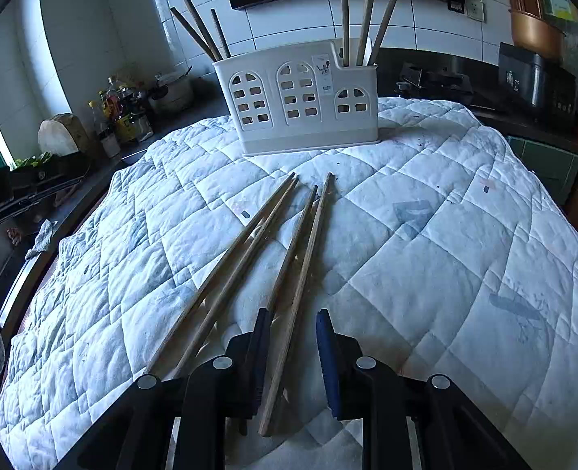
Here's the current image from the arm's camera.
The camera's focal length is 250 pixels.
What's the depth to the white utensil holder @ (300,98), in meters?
0.270 meters
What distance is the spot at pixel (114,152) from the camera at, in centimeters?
73.0 centimeters
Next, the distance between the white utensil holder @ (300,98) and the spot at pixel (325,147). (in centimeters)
7.4 centimeters
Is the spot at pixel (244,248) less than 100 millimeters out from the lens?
no
